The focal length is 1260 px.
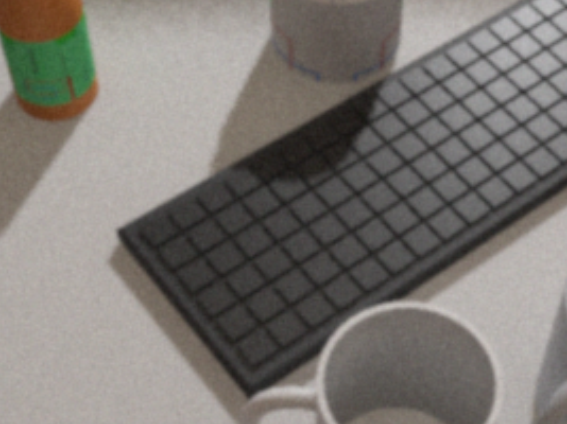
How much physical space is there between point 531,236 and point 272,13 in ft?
0.70

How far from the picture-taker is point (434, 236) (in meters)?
0.72

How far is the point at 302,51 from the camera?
787 mm

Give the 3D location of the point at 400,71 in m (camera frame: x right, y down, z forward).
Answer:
(0.074, -0.090, 0.797)

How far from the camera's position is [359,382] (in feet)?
2.09

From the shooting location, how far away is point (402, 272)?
0.71m

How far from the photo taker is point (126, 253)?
0.74 metres

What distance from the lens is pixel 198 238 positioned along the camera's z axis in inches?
28.40

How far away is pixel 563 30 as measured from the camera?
2.666ft

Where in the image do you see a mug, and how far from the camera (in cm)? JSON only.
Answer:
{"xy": [398, 412], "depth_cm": 67.0}

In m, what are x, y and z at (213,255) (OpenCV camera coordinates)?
(-0.039, 0.024, 0.715)

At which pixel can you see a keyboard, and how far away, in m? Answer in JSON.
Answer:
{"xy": [434, 157], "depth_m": 0.752}

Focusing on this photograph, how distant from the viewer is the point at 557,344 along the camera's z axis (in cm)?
61.7

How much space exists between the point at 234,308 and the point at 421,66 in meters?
0.21
